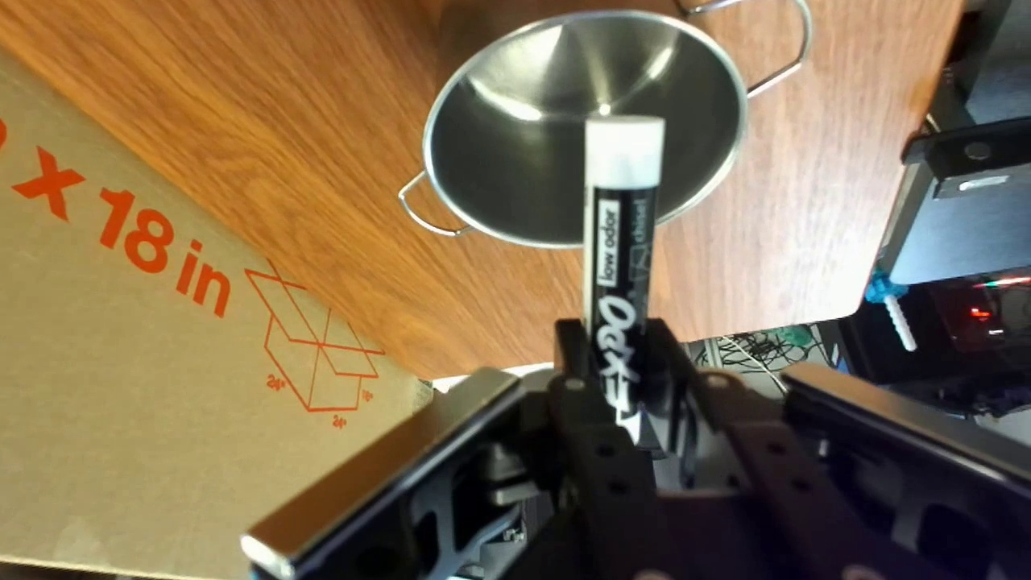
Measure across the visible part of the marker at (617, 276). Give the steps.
Physical span ≈ 1.6 cm
Edges: (585, 274), (649, 279)
Apparent span = √((649 - 585)² + (279 - 274)²) = 64 px
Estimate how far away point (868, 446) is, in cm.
11.0
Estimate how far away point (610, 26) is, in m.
0.202
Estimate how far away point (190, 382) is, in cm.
29.1
